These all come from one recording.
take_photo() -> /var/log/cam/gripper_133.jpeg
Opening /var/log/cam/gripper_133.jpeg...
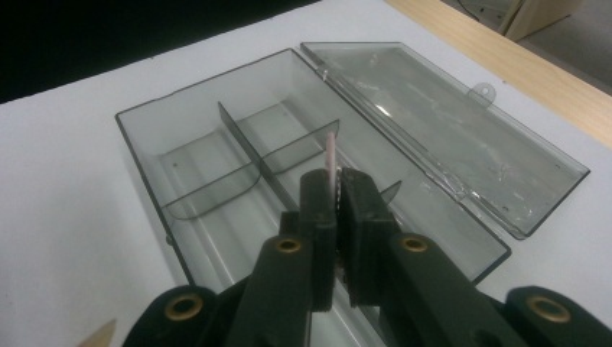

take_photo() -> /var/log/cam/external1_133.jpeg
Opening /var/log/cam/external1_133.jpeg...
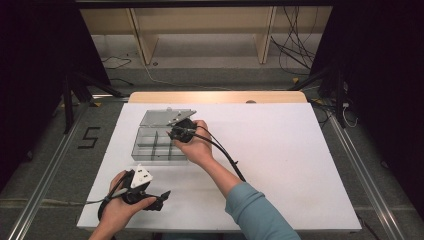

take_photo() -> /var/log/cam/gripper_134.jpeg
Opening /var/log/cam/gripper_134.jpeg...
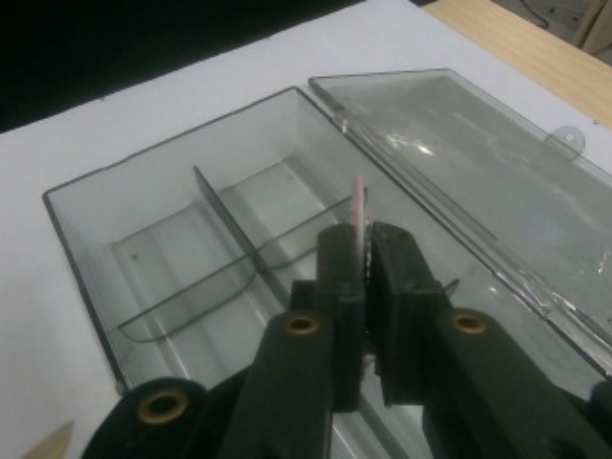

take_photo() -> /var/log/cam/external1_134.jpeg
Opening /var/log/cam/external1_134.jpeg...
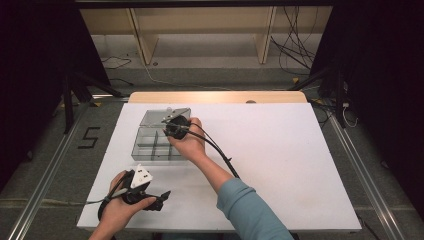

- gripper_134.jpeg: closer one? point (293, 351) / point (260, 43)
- That would be point (293, 351).
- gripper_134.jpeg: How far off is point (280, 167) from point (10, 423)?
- It comes to 0.17 m.
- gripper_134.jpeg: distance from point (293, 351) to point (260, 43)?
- The distance is about 0.29 m.
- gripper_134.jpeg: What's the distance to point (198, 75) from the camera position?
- 0.29 m or so.
